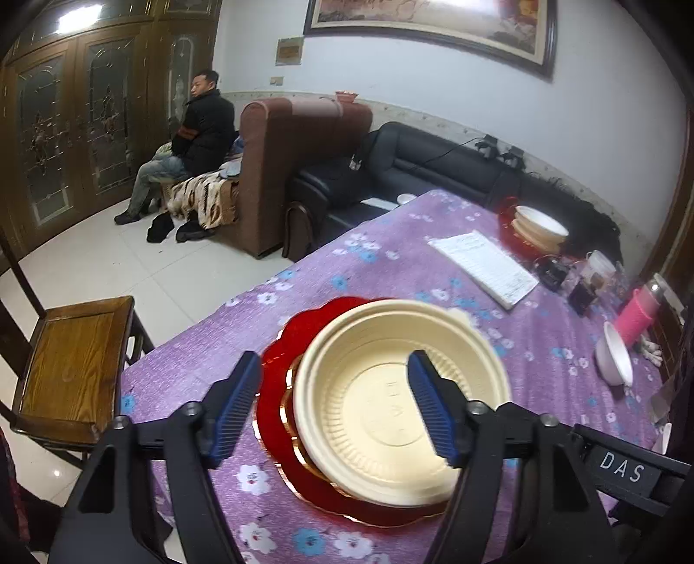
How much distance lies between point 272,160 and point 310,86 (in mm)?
1209

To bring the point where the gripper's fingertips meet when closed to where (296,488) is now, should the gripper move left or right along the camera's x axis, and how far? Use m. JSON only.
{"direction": "left", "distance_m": 0.021}

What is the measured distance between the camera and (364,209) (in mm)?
1356

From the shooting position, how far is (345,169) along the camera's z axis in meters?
1.448

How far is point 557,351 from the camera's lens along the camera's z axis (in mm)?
288

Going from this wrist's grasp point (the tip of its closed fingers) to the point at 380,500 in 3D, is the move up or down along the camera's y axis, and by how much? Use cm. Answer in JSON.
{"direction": "down", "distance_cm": 7.0}

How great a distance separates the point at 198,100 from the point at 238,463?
203.7cm

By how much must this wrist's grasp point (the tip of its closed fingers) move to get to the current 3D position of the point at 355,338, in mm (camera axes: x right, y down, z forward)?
(15, 3, 56)

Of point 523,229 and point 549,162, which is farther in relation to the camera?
point 549,162

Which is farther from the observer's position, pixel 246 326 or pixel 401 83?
pixel 401 83

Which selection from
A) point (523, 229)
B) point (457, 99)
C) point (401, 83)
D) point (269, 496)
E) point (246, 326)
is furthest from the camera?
point (401, 83)

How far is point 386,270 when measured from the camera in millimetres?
362

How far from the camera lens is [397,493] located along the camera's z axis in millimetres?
102

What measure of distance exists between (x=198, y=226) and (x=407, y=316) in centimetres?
179.1

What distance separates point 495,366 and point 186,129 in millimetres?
2066

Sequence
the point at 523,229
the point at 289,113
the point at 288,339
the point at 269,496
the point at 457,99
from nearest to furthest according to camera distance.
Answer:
the point at 269,496, the point at 288,339, the point at 523,229, the point at 289,113, the point at 457,99

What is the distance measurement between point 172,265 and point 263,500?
1.603 metres

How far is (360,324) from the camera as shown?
18.5 centimetres

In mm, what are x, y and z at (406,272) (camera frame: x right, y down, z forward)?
(102, -17, 371)

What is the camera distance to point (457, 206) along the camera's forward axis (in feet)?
2.135

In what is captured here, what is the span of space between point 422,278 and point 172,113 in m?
3.122

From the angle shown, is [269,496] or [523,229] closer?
[269,496]

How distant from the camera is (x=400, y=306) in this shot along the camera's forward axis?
195 mm

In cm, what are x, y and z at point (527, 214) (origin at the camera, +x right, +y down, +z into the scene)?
(46.6, -16.7, 50.8)

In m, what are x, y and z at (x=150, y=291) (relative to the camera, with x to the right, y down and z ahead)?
(-1.021, 0.039, 1.230)

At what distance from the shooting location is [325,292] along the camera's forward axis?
0.308m

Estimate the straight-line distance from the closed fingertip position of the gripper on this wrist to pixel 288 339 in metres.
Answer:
0.085
